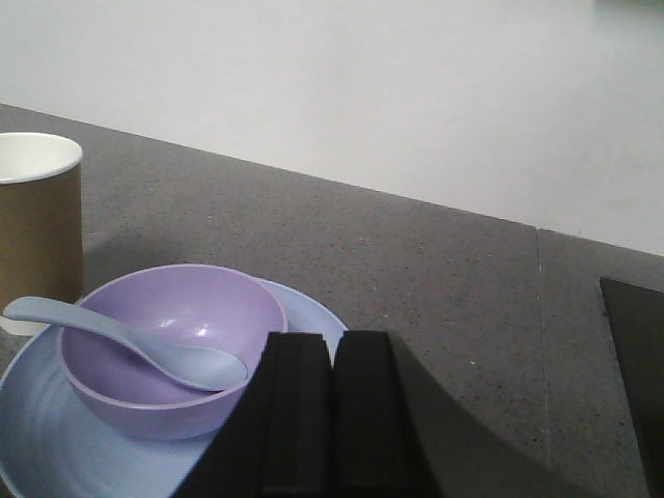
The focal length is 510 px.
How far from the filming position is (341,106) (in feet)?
2.188

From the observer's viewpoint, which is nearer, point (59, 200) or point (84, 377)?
point (84, 377)

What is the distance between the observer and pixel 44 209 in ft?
1.106

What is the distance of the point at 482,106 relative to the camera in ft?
1.998

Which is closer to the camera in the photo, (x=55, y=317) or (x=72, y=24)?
(x=55, y=317)

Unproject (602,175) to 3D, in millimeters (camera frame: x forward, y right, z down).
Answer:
(597, 312, -66)

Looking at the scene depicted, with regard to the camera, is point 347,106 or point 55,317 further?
point 347,106

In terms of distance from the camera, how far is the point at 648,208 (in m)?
0.595

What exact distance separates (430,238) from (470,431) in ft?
1.702

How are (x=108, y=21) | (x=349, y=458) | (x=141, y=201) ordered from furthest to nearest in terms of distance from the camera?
(x=108, y=21), (x=141, y=201), (x=349, y=458)

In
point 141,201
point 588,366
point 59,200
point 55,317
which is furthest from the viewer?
point 141,201

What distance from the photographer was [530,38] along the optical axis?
56.5cm

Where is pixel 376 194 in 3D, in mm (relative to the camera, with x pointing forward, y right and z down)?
(684, 59, -51)

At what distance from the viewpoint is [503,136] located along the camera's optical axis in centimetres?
61.5

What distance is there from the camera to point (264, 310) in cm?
35.7

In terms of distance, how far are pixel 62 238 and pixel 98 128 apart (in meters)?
0.497

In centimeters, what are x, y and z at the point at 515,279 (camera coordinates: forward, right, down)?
(52.5, 18.7, 4.8)

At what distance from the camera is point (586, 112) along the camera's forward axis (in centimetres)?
57.6

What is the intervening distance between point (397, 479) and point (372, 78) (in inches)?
24.04

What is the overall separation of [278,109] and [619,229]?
45.3 cm

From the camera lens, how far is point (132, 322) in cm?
35.6

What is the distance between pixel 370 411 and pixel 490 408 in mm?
312

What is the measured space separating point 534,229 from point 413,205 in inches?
5.93
